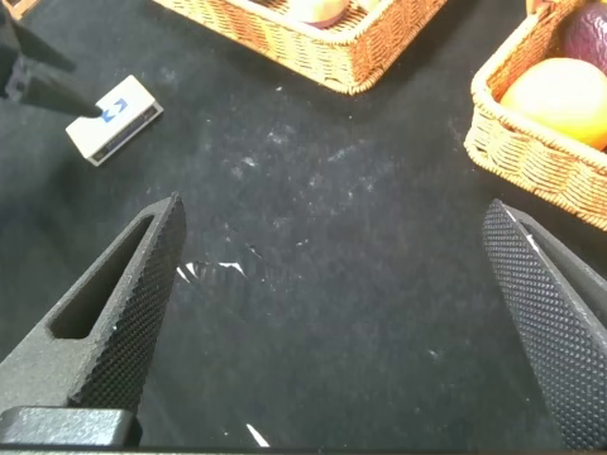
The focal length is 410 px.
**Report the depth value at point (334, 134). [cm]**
~38.2 cm

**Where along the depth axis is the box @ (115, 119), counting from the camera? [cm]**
~44.9 cm

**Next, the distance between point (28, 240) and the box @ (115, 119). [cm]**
~15.8 cm

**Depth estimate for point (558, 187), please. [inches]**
~11.2 in

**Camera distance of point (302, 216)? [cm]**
~35.3 cm

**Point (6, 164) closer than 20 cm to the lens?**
nope

